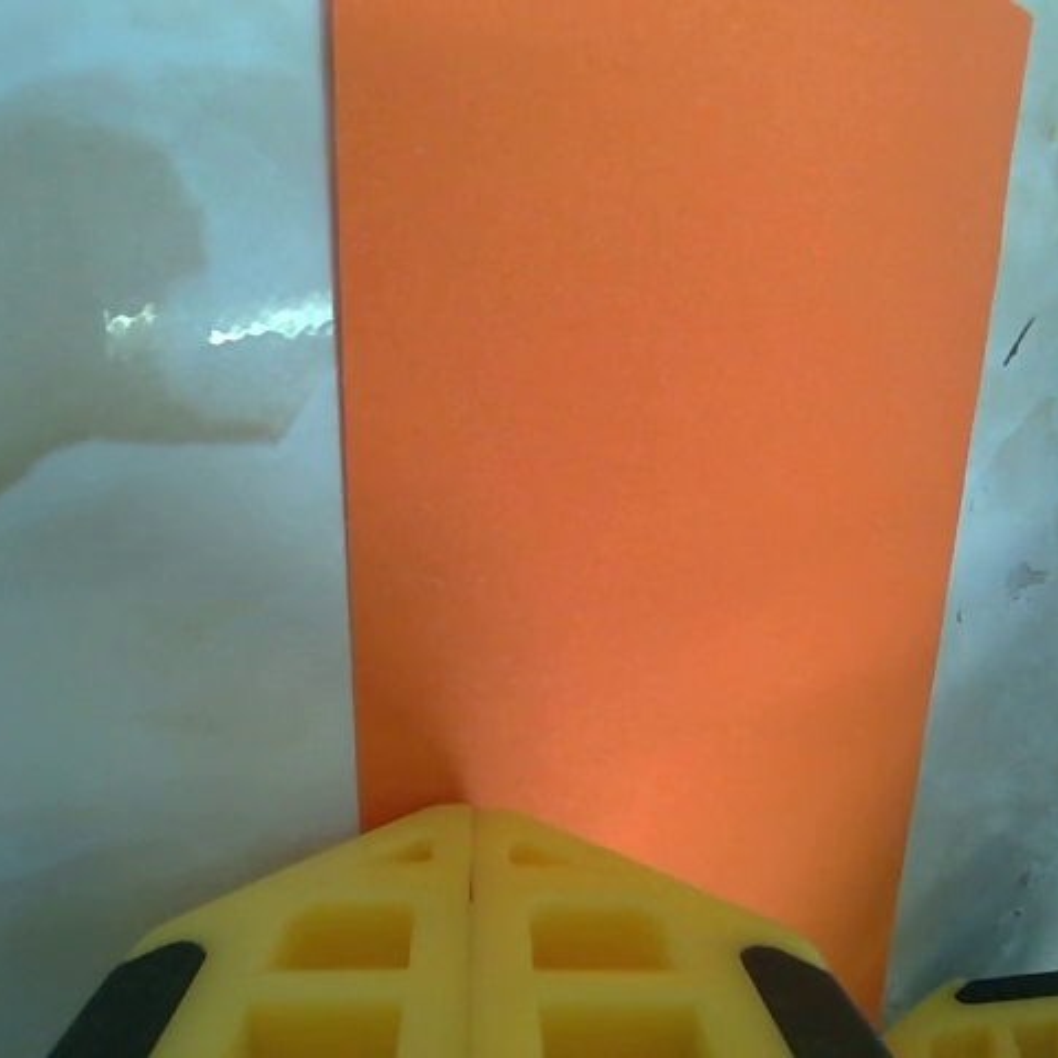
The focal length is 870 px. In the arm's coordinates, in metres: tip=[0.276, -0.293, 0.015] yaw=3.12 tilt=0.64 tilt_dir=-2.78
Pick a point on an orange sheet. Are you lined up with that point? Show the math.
Orange sheet: at (668, 252)
Spot straight below the gripper: (467, 847)
Gap right in the picture ≈ 0.025 m
Gap up in the picture ≈ 0.064 m
Picture right, in the arm's axes = (cos(yaw), sin(yaw)) = (cos(3.12), sin(3.12)) = (-1.000, 0.022)
Picture up, in the arm's axes = (-sin(yaw), cos(yaw)) = (-0.022, -1.000)
Move = gap right × picture right + gap up × picture up = 0.025 × (-1.000, 0.022) + 0.064 × (-0.022, -1.000) = (-0.026, -0.063) m
New position = tip + move = (0.276, -0.293) + (-0.026, -0.063) = (0.250, -0.356) m
Distance to move = √((-0.026)² + (-0.063)²) = 0.068 m
Lined up (within 0.02 m)? 0.068 ≥ 0.02, so no
